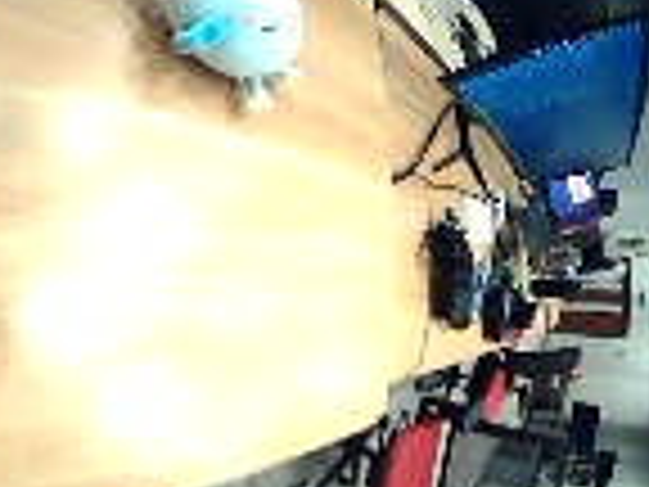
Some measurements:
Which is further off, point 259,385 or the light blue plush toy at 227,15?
point 259,385
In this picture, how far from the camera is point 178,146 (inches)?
10.1 in
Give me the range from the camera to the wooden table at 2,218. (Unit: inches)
6.0 in
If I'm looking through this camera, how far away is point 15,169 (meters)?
0.162 m
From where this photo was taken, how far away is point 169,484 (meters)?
0.214 m
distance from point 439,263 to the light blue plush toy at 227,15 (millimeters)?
592 mm
